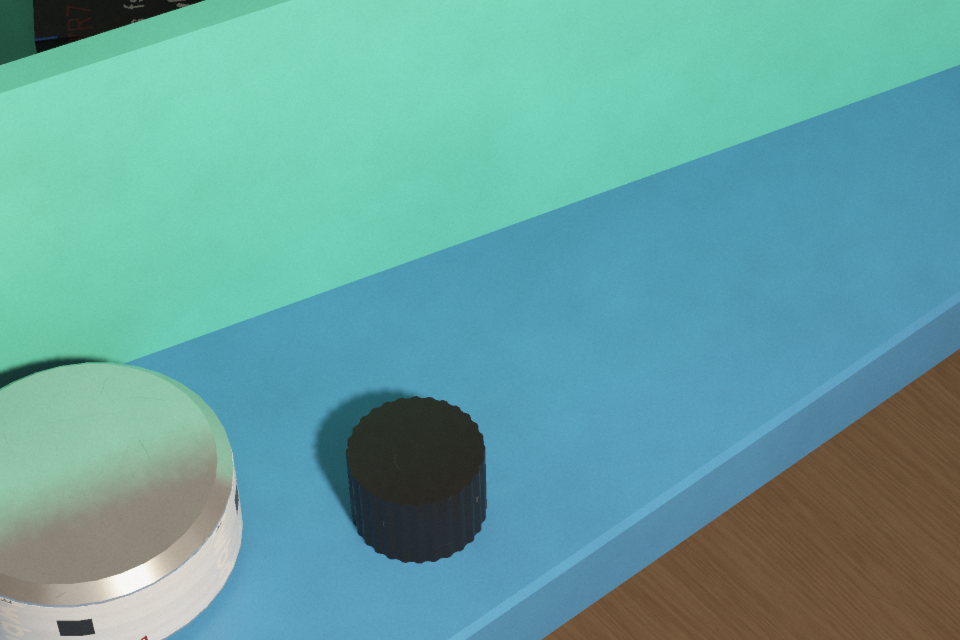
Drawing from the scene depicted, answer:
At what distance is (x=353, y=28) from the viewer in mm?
673

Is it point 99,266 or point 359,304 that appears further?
point 359,304

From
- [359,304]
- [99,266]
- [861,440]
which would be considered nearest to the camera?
[99,266]

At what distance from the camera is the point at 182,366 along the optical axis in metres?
0.73

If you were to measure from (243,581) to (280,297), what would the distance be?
10.4 cm

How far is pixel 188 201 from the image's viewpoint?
0.69 metres

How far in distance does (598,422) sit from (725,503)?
4.7cm

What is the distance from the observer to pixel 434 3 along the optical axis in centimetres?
68.0

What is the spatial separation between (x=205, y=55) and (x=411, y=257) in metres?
0.12

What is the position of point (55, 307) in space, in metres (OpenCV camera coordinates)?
(-0.125, -0.004, 0.698)

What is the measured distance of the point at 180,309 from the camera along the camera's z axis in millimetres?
722

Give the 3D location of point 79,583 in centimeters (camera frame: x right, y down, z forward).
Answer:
(-10.6, 7.0, 63.0)

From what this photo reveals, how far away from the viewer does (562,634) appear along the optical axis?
1685 mm

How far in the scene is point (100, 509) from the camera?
2.121 feet

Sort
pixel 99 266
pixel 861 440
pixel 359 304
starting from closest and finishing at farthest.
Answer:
pixel 99 266 → pixel 359 304 → pixel 861 440

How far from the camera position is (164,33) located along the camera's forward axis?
2.124ft

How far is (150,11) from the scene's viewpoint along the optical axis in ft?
2.65

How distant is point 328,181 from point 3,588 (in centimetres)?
16.0

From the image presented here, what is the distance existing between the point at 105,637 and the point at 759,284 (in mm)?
235

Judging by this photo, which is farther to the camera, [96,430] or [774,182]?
[774,182]

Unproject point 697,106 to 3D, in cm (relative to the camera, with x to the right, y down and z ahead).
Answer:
(7.0, -6.9, 76.3)
